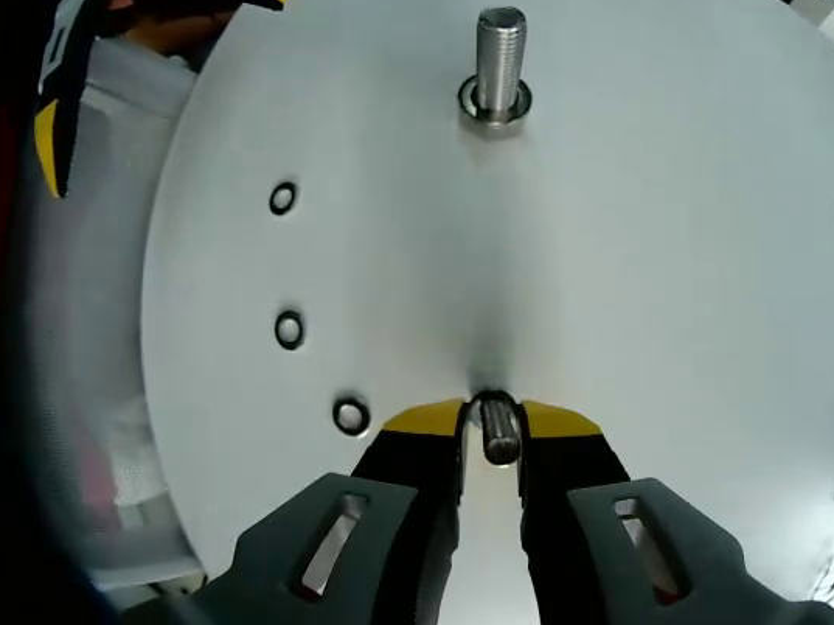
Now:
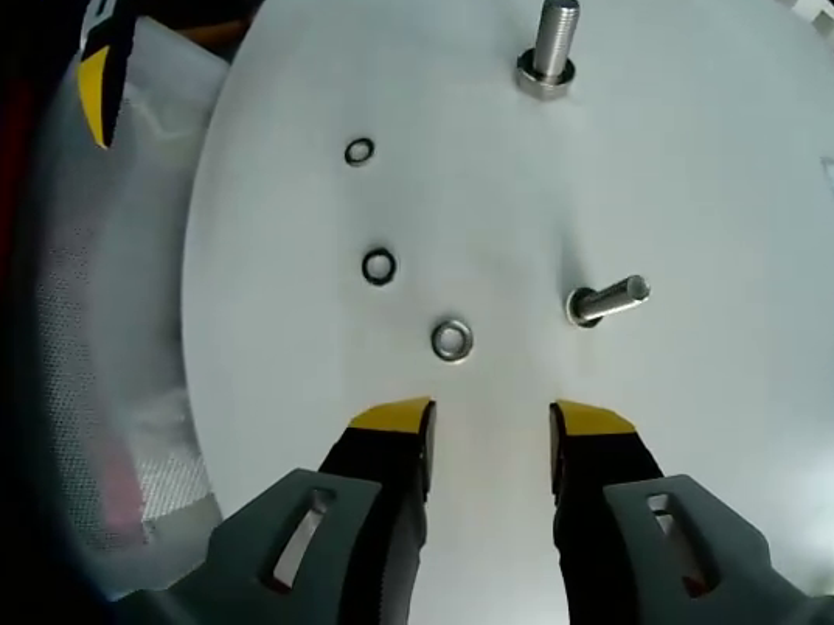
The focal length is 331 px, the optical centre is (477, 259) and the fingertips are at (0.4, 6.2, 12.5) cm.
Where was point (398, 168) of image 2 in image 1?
[321, 216]
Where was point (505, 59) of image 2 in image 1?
[450, 89]
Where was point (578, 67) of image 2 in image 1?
[533, 96]
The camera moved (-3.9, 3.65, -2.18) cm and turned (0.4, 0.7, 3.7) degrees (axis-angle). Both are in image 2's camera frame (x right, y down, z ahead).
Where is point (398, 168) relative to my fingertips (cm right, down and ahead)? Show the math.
In image 1: (321, 216)
Lens distortion: too large to triangulate
Depth by eye ≈ 16.8 cm
Right of the camera ≈ -4.2 cm
Down from the camera ≈ -4.8 cm
From the fingertips = (right, down, depth) - fingertips = (-4.2, -4.8, 16.8) - (0.4, 6.2, 12.5) = (-4.6, -11.0, 4.3) cm
Would the fingertips close on that exact spot? no
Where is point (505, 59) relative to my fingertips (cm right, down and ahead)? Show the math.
In image 1: (450, 89)
Lens distortion: too large to triangulate
Depth by eye ≈ 19.1 cm
Right of the camera ≈ 1.9 cm
Down from the camera ≈ -13.3 cm
From the fingertips = (right, down, depth) - fingertips = (1.9, -13.3, 19.1) - (0.4, 6.2, 12.5) = (1.5, -19.5, 6.6) cm
Would the fingertips close on that exact spot? no
